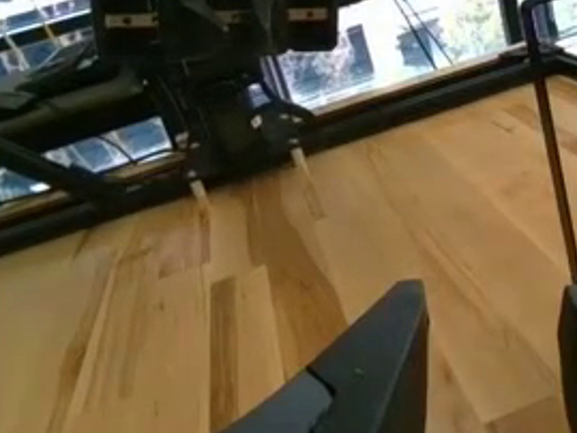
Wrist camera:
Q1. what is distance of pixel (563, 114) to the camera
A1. Approximately 61.8 centimetres.

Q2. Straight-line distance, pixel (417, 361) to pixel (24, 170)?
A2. Close to 71.6 centimetres.

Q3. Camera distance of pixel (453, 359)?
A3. It's about 36.7 centimetres away.

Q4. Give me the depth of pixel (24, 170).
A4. The camera is 74.4 centimetres from pixel (24, 170).

